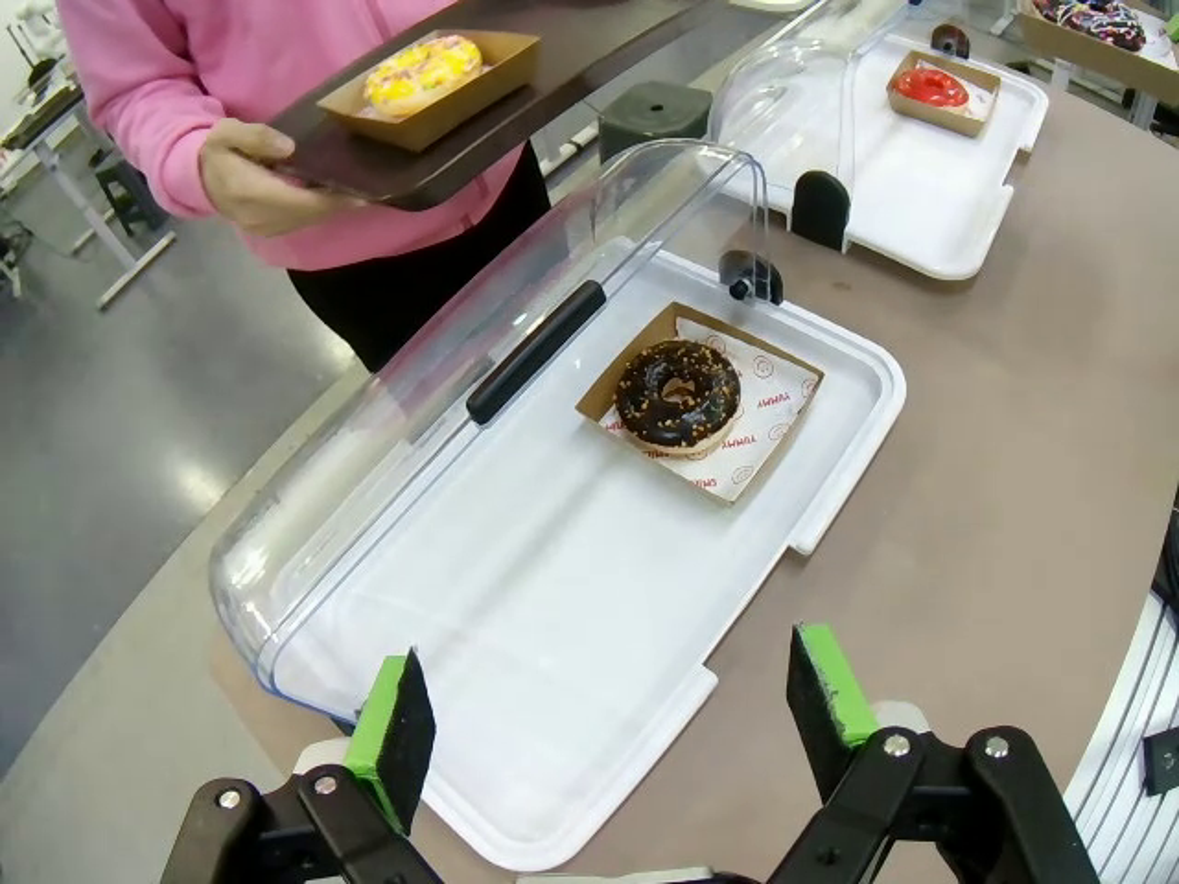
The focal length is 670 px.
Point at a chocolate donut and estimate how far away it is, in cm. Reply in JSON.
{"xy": [677, 395], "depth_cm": 49.3}
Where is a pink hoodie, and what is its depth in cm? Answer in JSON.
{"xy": [166, 65], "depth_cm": 41.3}
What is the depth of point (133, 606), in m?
1.573
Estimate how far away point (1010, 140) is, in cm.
61.2
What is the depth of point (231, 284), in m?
2.234
